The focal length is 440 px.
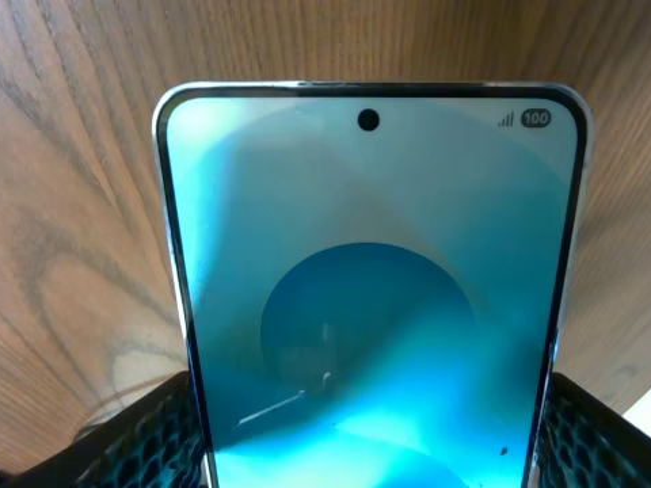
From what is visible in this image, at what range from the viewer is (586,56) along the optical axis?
0.626ft

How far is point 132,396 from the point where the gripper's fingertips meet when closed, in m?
0.309

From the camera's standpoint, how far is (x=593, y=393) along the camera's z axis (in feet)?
1.825

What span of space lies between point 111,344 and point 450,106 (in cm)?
29.1

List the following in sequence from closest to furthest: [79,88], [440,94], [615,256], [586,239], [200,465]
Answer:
[440,94] → [200,465] → [79,88] → [586,239] → [615,256]

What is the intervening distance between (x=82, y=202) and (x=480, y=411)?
0.644 ft

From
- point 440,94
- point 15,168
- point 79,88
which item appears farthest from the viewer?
point 15,168

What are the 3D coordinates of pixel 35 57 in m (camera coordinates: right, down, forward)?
(-0.101, -0.066, 0.163)

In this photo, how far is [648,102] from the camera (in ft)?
0.705

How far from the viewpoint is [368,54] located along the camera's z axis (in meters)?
0.178

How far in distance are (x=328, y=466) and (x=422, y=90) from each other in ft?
0.257

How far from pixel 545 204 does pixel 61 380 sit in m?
0.343

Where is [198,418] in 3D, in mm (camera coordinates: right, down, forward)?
(-26, 37, 95)

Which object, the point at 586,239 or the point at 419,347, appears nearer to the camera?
the point at 419,347

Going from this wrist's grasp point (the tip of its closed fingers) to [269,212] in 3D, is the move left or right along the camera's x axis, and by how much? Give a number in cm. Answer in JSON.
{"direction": "left", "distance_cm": 1.7}

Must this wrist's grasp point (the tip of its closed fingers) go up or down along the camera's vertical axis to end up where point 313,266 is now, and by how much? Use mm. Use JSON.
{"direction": "up", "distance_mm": 30}

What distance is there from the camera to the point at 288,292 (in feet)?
0.268

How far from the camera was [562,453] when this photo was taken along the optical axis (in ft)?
0.275

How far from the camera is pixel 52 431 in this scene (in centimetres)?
36.9

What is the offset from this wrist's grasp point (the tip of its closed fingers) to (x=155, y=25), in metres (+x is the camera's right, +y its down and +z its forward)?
(-0.067, -0.111, 0.065)

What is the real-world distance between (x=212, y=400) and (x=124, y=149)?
0.140 m

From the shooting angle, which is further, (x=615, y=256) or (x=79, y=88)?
(x=615, y=256)

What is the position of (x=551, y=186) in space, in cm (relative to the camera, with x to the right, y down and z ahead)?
(3.7, -0.9, 6.9)

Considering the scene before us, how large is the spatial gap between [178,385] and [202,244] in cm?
2.9

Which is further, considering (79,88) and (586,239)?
(586,239)

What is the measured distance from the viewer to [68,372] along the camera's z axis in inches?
12.21

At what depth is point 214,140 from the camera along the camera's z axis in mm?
75
